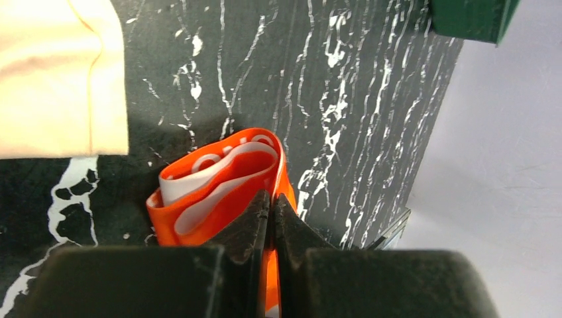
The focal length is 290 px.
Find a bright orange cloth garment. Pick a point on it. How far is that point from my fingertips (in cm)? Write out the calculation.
Where the fingertips would meet: at (271, 195), depth: about 14.9 cm
Bright orange cloth garment: at (211, 182), depth: about 14.4 cm
Ahead = object depth - fingertip depth = 14.4 - 14.9 = -0.5 cm
Right of the fingertips: about -3.0 cm
Down from the fingertips: about -0.7 cm
Straight-line distance = sqrt(ahead^2 + right^2 + down^2) = sqrt((-0.5)^2 + (-3.0)^2 + (-0.7)^2) = 3.1 cm
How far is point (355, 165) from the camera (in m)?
0.361
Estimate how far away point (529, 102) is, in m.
0.582
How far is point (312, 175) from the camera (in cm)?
27.9
